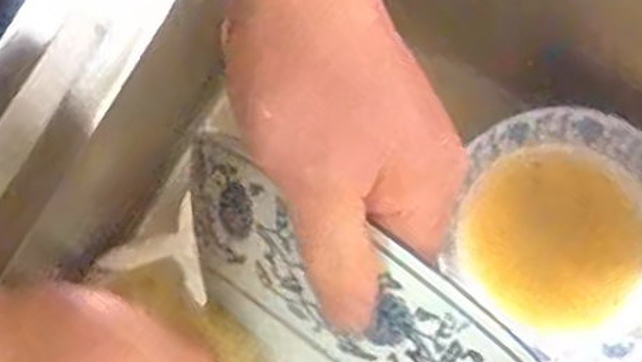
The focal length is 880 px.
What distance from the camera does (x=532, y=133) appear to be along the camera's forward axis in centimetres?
72.0

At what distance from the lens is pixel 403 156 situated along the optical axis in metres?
0.30

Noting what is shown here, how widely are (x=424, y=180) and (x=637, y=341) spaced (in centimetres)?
43.1

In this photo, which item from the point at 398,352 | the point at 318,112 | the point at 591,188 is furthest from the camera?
the point at 591,188

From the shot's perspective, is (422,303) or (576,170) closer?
(422,303)

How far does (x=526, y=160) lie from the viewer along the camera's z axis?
717 mm

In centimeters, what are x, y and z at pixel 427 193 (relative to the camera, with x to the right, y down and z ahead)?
(3.6, 0.4, 30.5)

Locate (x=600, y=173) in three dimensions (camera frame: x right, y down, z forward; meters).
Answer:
(0.215, -0.005, 0.708)

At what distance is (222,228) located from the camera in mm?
360

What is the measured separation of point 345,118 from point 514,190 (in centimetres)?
43.7

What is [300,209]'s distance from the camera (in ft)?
1.01

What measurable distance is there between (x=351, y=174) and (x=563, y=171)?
0.45 meters

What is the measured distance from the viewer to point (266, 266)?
1.122 feet

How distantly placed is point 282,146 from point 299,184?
15mm

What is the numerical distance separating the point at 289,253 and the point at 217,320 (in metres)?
0.05

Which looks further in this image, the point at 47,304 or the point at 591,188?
the point at 591,188

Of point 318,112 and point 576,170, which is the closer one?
point 318,112

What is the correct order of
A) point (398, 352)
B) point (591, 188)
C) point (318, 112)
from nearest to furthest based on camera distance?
point (318, 112) < point (398, 352) < point (591, 188)

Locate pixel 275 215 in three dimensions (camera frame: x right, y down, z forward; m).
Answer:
(-0.018, 0.014, 0.337)

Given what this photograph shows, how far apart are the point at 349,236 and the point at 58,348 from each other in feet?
0.41

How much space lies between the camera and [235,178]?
34.9 centimetres

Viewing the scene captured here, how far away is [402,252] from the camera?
12.36 inches

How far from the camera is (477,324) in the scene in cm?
32.2
